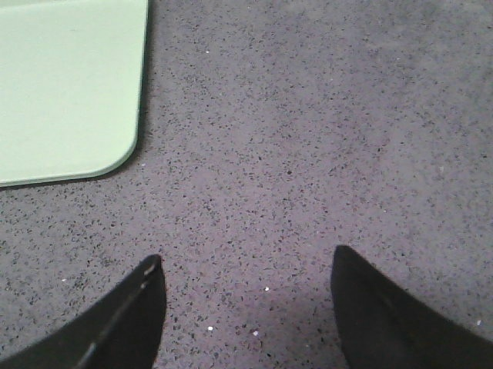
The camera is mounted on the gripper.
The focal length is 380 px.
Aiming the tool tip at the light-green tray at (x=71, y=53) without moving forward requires 7.1 in to the left and 2.0 in up.
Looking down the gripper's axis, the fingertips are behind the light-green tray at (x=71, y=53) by 12.2 in.
